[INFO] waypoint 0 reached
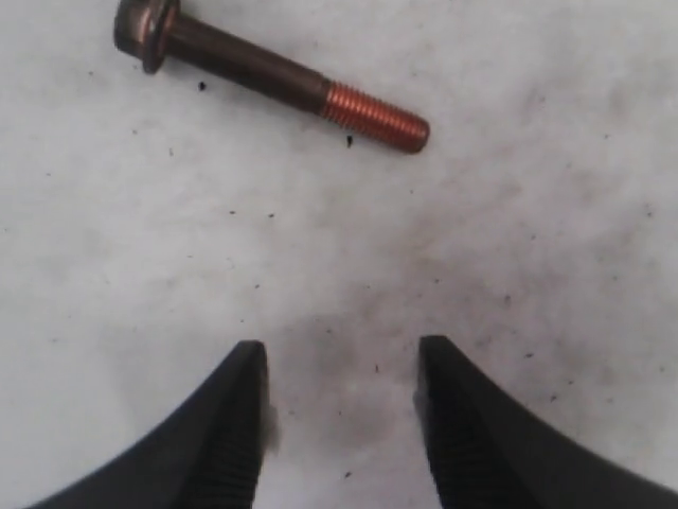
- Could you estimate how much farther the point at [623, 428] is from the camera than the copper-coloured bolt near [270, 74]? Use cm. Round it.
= 6
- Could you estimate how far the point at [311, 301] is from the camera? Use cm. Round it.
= 15
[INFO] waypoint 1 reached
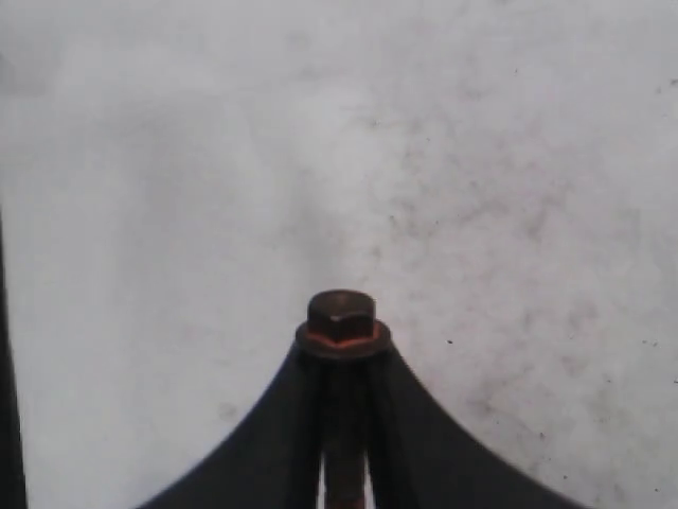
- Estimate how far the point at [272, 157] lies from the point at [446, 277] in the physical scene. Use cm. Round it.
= 12
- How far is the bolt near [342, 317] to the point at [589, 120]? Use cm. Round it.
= 25
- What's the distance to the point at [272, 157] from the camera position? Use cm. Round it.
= 31
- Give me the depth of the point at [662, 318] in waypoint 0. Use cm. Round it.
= 16
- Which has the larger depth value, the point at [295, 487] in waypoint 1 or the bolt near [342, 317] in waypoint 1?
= bolt near [342, 317] in waypoint 1
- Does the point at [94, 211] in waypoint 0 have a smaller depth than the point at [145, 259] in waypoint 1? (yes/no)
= Yes
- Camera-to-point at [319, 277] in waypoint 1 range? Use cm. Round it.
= 29
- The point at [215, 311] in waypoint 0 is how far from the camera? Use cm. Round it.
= 15
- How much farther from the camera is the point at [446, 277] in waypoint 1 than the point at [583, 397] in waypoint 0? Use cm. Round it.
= 12
